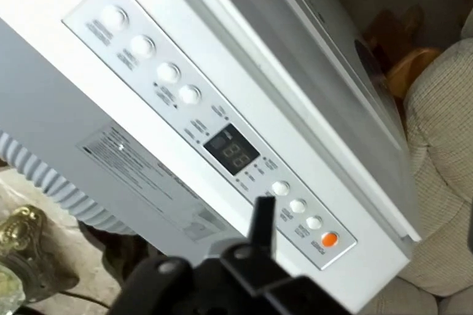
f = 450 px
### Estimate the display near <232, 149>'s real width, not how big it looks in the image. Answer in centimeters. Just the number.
3.7

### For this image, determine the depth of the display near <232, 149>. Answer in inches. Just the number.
14.4

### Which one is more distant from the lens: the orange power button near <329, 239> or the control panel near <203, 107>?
orange power button

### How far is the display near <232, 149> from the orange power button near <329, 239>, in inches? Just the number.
5.3

